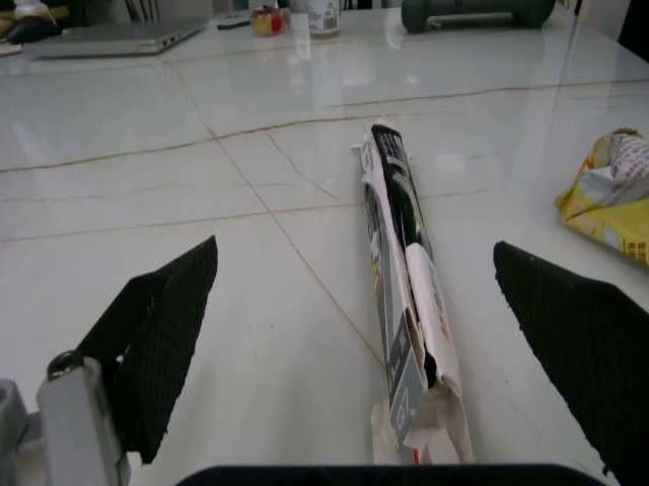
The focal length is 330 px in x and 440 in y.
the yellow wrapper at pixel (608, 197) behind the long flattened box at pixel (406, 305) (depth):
0.055 meters
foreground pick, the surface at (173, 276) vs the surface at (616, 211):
the surface at (173, 276)
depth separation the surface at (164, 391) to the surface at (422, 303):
0.036 meters
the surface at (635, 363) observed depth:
0.068 meters
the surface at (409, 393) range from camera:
0.099 meters
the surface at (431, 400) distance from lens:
0.104 meters
